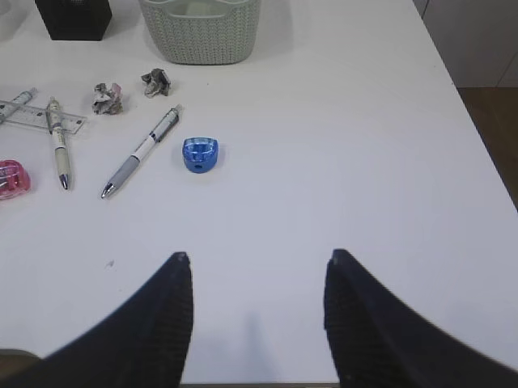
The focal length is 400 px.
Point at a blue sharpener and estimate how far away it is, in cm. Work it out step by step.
Position in the image: (200, 151)
Edge pixels: (200, 137), (200, 172)
Span in the image = 172 - 137 = 35 px
Physical span ~ 3.9 cm
Depth = focal length * physical span / span in the image = 400 * 3.9 / 35 = 44.6 cm
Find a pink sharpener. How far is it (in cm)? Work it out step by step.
Position in the image: (14, 181)
Edge pixels: (15, 161), (15, 196)
Span in the image = 196 - 161 = 35 px
Physical span ~ 3.7 cm
Depth = focal length * physical span / span in the image = 400 * 3.7 / 35 = 42.3 cm
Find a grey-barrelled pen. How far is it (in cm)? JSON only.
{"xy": [171, 117], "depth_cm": 46.5}
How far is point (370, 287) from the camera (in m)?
0.09
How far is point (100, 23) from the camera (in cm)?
57.2
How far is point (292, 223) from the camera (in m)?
0.39
